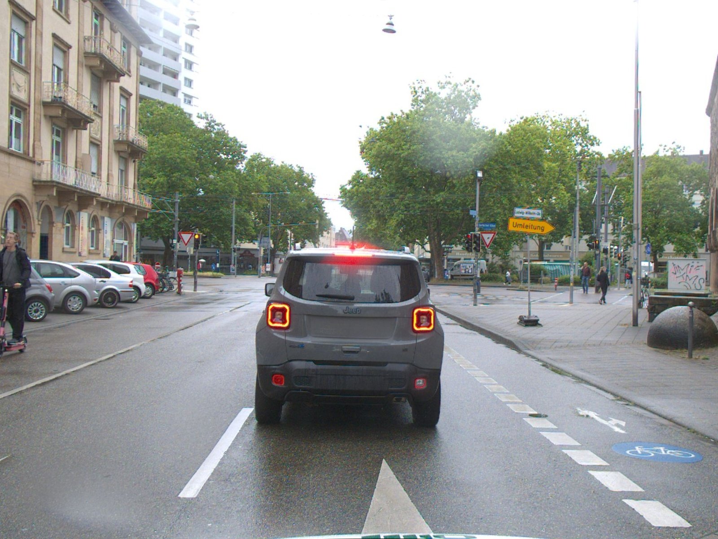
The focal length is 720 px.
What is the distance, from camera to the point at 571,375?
10966 millimetres

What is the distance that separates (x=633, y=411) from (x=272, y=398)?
4.28m

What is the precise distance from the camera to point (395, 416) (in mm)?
6438

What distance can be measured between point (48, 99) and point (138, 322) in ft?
60.0

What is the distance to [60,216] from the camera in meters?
35.6

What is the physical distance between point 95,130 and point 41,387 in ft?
113

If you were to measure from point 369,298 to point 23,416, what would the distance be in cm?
381

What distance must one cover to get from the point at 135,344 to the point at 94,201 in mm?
26203

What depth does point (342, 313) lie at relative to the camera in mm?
6228

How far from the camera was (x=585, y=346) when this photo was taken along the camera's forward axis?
46.5 feet

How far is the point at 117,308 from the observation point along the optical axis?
2517 centimetres

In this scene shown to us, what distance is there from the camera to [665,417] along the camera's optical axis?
305 inches

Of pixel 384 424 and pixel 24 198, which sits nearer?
pixel 384 424

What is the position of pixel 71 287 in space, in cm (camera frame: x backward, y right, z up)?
(-2184, -855, -51)

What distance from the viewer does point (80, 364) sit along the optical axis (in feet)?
37.5

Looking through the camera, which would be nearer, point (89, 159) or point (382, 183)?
point (89, 159)

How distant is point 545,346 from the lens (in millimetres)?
14409

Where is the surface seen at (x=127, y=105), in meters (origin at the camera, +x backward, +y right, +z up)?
(-46.56, -14.76, 9.93)

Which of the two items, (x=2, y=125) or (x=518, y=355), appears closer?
(x=518, y=355)

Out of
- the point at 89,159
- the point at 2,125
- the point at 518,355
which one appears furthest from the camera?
the point at 89,159

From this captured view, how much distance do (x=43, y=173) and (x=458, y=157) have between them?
45677 mm

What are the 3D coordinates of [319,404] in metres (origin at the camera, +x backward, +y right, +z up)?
(-6.78, -0.37, -1.20)

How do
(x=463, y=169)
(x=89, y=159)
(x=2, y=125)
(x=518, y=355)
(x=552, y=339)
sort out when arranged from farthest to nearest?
(x=463, y=169) > (x=89, y=159) > (x=2, y=125) > (x=552, y=339) > (x=518, y=355)
